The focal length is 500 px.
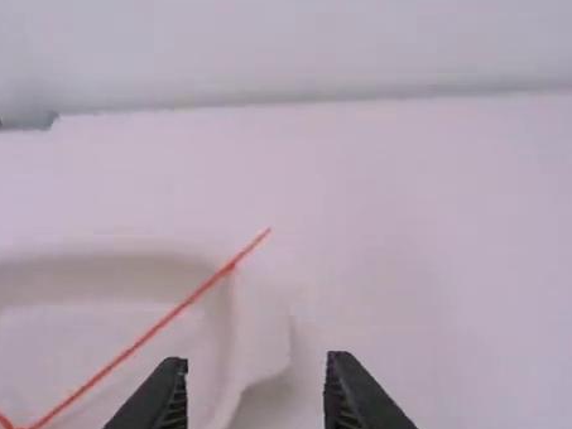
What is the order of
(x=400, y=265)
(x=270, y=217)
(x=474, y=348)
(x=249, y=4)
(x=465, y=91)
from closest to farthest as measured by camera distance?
(x=474, y=348) → (x=400, y=265) → (x=270, y=217) → (x=249, y=4) → (x=465, y=91)

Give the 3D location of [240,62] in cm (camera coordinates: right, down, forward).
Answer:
(-5.0, -16.7, 53.8)

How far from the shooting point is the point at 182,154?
0.47 meters

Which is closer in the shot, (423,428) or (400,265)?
(423,428)

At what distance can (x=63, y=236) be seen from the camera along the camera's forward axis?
0.38 meters

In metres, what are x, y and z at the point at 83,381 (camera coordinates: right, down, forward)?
(-0.115, 0.095, 0.276)

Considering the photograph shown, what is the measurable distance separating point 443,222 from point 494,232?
1.46 inches

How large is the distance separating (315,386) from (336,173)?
0.21 metres

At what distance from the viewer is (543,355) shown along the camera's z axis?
0.983 ft

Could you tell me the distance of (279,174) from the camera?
0.45 m

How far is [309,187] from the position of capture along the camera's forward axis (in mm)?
429

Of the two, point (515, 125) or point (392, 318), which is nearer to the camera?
point (392, 318)

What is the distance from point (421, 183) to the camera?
0.43 meters

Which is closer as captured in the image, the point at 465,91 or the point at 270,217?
the point at 270,217

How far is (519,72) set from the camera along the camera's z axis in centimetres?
57.5

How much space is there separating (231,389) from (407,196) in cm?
24.6

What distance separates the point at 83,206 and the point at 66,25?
0.22m

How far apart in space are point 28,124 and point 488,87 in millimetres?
522

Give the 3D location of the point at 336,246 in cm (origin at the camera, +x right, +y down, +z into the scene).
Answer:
(3.7, 2.4, 37.1)

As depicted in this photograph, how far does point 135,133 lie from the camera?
19.82 inches

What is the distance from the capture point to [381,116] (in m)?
0.53

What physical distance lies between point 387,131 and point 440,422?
308 mm

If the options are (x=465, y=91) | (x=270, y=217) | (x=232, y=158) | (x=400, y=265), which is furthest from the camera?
(x=465, y=91)
